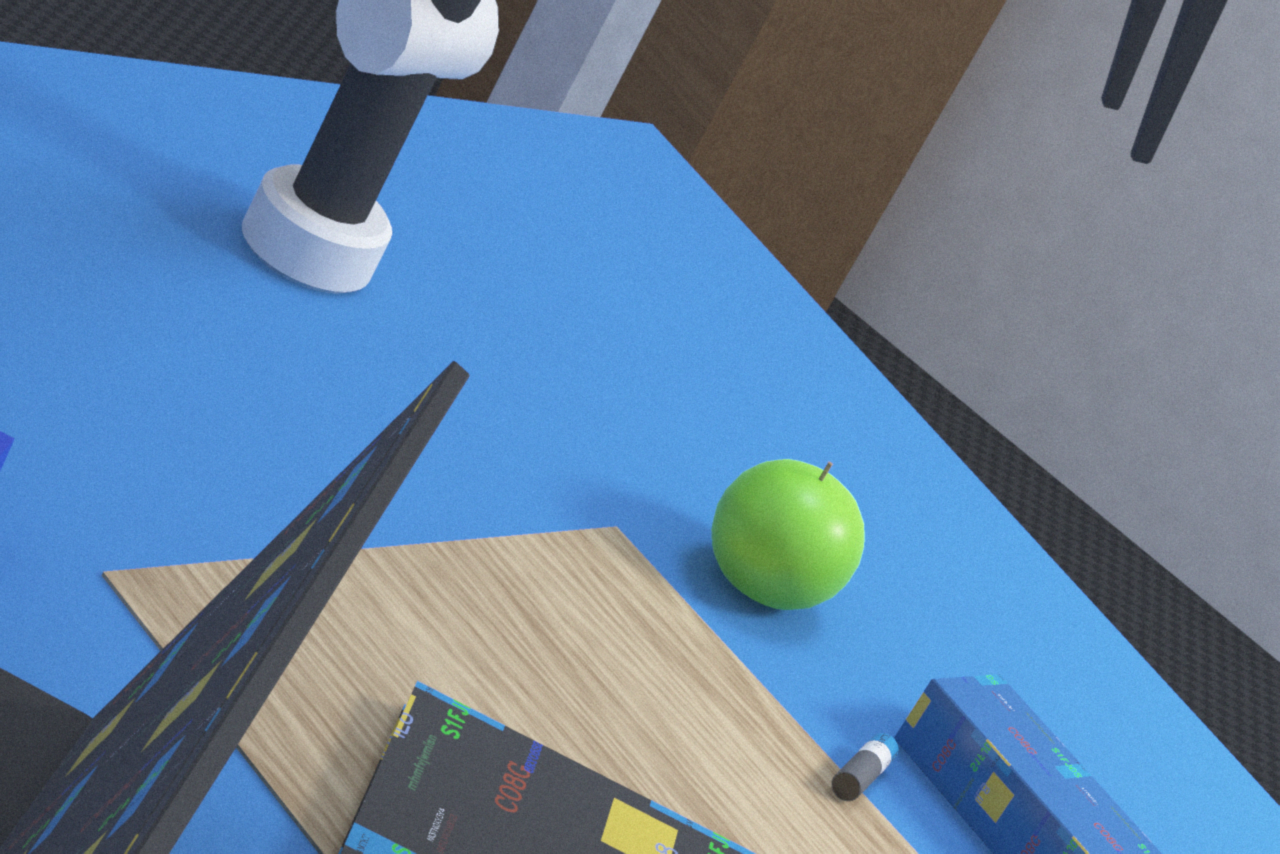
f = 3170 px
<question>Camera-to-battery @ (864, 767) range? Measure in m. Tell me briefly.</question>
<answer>Somewhere near 1.42 m.</answer>
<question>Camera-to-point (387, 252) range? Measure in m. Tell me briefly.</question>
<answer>Somewhere near 1.66 m.</answer>
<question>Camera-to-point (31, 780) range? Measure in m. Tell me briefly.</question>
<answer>Somewhere near 1.16 m.</answer>
